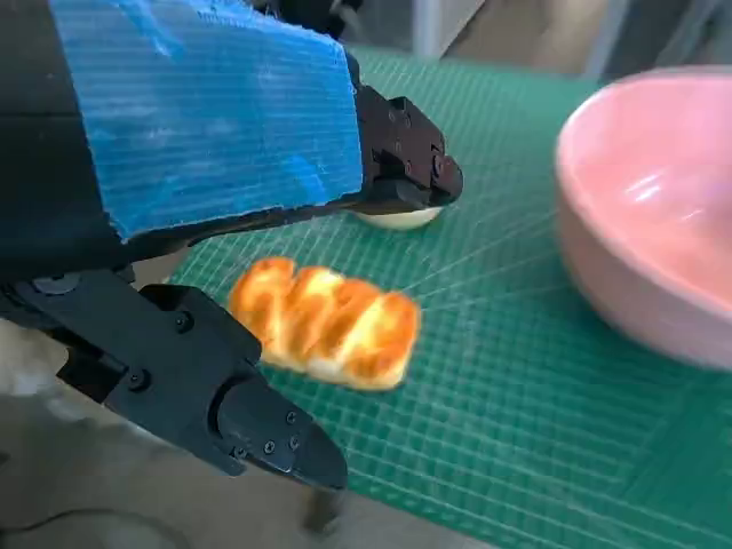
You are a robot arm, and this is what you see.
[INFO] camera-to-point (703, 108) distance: 11.1 in
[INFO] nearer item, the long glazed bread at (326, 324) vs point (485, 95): The long glazed bread at (326, 324)
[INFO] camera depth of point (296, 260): 12.8 in
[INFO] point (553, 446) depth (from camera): 9.4 in
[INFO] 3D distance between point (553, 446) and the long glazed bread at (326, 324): 5.4 in
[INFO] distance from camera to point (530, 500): 8.8 in
